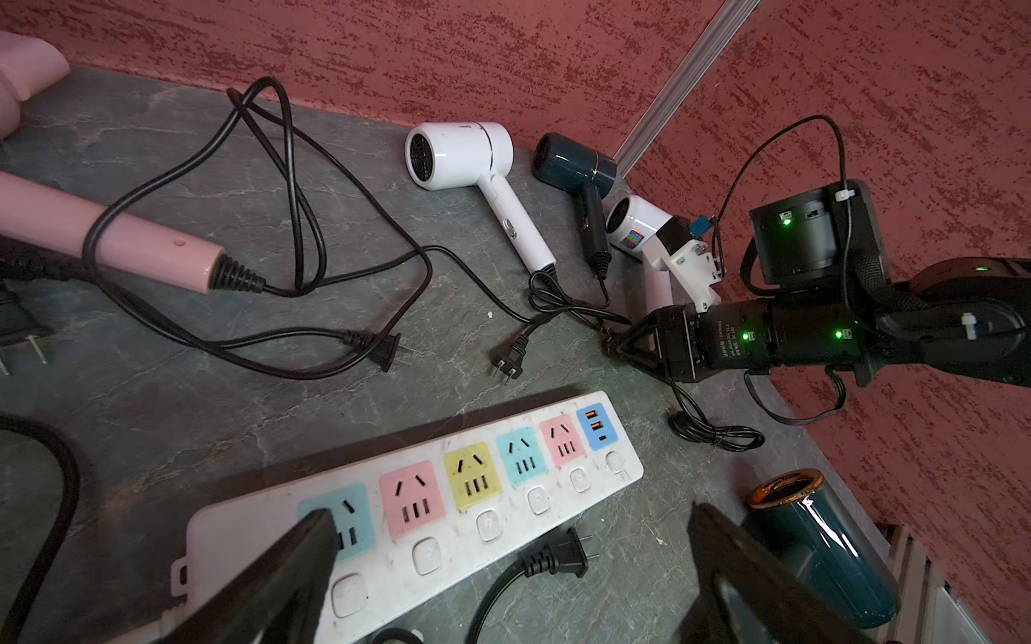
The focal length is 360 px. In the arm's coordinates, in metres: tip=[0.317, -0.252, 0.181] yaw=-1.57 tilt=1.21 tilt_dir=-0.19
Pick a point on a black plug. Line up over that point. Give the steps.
Black plug: at (510, 356)
Where the gripper would land: (390, 584)
Gap right in the image ≈ 0.077 m
Gap up in the image ≈ 0.167 m
Image right, in the arm's axes = (cos(yaw), sin(yaw)) = (cos(-1.57), sin(-1.57)) = (0.001, -1.000)
Image up, in the arm's axes = (-sin(yaw), cos(yaw)) = (1.000, 0.001)
Move = gap right · image right + gap up · image up = 0.077 · (0.001, -1.000) + 0.167 · (1.000, 0.001) = (0.167, -0.077) m
New position = tip + move = (0.317, -0.252) + (0.167, -0.077) = (0.484, -0.329) m
Distance to move = √(0.167² + (-0.077)²) = 0.184 m
Lined up before the move (within 0.02 m)? 0.184 ≥ 0.02, so no
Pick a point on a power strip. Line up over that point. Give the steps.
Power strip: at (445, 504)
Where the gripper would land: (390, 584)
Gap right in the image ≈ 0.026 m
Gap up in the image ≈ 0.040 m
Image right, in the arm's axes = (cos(yaw), sin(yaw)) = (cos(-1.57), sin(-1.57)) = (0.001, -1.000)
Image up, in the arm's axes = (-sin(yaw), cos(yaw)) = (1.000, 0.001)
Move = gap right · image right + gap up · image up = 0.026 · (0.001, -1.000) + 0.040 · (1.000, 0.001) = (0.040, -0.026) m
New position = tip + move = (0.317, -0.252) + (0.040, -0.026) = (0.357, -0.278) m
Distance to move = √(0.040² + (-0.026)²) = 0.048 m
Lined up before the move (within 0.02 m)? 0.048 ≥ 0.02, so no
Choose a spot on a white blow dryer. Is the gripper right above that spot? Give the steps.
White blow dryer: at (456, 155)
Where the gripper would land: (390, 584)
Gap right in the image ≈ -0.011 m, ignoring height (the point only appears right of the landing spot because of the viewpoint)
Gap up in the image ≈ 0.363 m
Image right, in the arm's axes = (cos(yaw), sin(yaw)) = (cos(-1.57), sin(-1.57)) = (0.001, -1.000)
Image up, in the arm's axes = (-sin(yaw), cos(yaw)) = (1.000, 0.001)
Move = gap right · image right + gap up · image up = -0.011 · (0.001, -1.000) + 0.363 · (1.000, 0.001) = (0.363, 0.011) m
New position = tip + move = (0.317, -0.252) + (0.363, 0.011) = (0.680, -0.241) m
Distance to move = √(0.363² + 0.011²) = 0.363 m
Lined up (within 0.02 m)? 0.363 ≥ 0.02, so no
